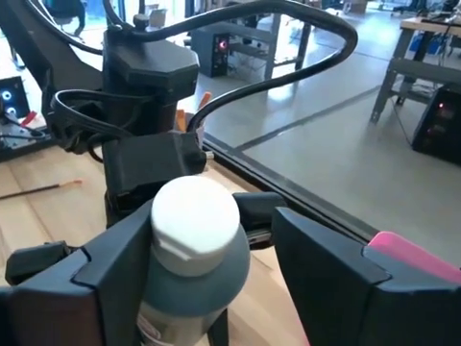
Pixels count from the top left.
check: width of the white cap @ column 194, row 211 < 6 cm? yep
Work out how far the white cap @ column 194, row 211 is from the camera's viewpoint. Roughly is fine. 9 cm.
